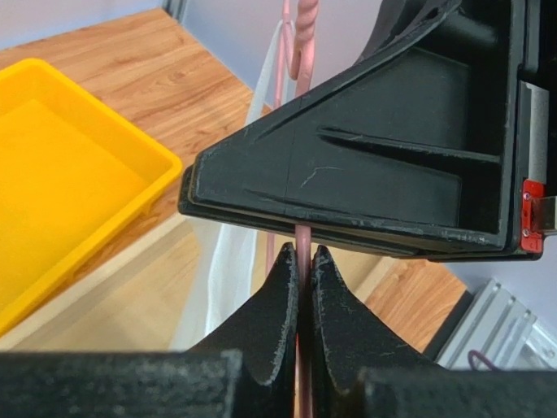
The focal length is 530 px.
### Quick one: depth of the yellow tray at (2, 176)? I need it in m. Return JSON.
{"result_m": 0.642}

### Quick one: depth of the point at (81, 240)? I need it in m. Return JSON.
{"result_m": 0.624}

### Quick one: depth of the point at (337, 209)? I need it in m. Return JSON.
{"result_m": 0.132}

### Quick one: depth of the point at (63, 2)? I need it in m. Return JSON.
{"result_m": 0.808}

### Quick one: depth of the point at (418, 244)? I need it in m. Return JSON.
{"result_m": 0.146}

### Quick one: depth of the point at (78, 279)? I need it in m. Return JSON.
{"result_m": 0.586}

